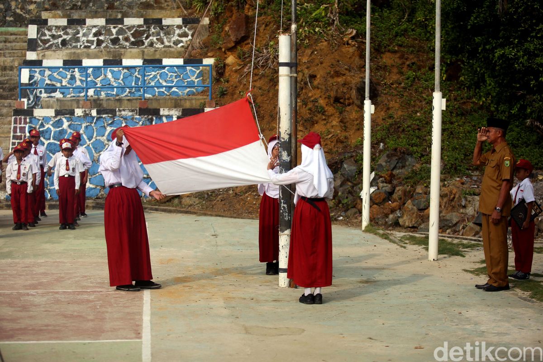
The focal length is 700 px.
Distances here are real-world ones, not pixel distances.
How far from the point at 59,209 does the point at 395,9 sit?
45.6ft

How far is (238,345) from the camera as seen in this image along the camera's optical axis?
6.36 m

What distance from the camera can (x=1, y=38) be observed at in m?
26.1

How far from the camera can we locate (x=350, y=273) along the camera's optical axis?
10336mm

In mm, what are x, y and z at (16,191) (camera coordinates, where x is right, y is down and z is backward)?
(-5551, 222, -15305)

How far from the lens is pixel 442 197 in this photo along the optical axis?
51.0 ft

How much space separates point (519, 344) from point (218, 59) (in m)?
18.5

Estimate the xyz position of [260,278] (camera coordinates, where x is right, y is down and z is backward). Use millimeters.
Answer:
(-156, 1367, -9898)

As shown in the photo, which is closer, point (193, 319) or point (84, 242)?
point (193, 319)

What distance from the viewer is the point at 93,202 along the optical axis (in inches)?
794

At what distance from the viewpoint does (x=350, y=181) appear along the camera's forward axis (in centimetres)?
1756

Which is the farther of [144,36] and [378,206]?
[144,36]

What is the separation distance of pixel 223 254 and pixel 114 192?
3454mm

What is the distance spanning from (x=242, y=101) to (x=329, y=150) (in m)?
9.58

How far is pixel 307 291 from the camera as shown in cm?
822

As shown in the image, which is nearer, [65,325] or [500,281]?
[65,325]

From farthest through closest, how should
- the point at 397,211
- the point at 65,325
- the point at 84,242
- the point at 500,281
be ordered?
the point at 397,211, the point at 84,242, the point at 500,281, the point at 65,325

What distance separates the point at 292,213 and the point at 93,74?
52.3 ft

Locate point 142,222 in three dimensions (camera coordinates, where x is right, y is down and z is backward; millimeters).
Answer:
(-1661, 540, -9070)

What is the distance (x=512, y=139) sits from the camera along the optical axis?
18.5 meters

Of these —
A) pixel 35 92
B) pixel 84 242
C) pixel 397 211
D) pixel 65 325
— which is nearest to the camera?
pixel 65 325

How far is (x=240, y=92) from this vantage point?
73.2 ft

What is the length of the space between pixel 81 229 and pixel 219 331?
29.7 feet
